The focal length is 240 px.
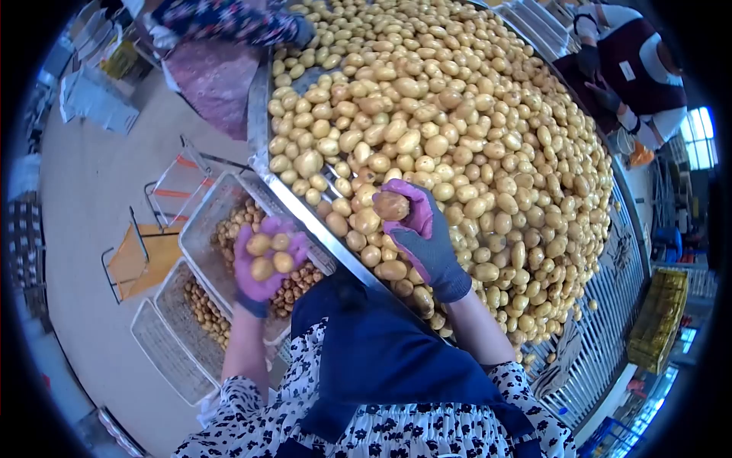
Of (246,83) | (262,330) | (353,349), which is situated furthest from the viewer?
(246,83)

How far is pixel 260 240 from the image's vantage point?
0.35 m

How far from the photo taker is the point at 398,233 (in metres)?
0.27

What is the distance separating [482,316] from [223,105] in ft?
2.30

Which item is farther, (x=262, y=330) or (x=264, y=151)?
(x=264, y=151)

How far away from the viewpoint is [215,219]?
2.708 ft

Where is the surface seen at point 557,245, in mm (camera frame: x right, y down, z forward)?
(396, 47, 363)

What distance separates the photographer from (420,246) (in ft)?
0.88

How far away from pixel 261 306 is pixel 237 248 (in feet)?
0.37

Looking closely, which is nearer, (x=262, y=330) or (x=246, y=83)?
(x=262, y=330)

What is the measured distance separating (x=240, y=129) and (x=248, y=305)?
54.7cm

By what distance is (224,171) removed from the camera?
686 mm

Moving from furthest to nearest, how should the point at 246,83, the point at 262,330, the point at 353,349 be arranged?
the point at 246,83 > the point at 262,330 > the point at 353,349

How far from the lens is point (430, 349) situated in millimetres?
239

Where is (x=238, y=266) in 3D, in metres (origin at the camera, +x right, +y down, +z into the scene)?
(-0.208, 0.071, 0.340)

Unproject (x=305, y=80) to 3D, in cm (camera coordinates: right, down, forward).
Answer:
(-16.2, -38.1, 53.3)

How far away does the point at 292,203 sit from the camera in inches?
18.05

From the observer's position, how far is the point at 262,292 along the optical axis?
0.37 m

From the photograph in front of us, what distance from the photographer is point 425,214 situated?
27.4 cm

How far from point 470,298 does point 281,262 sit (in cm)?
30.0

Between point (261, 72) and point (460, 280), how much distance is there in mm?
638

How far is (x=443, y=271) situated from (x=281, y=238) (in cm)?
26.1
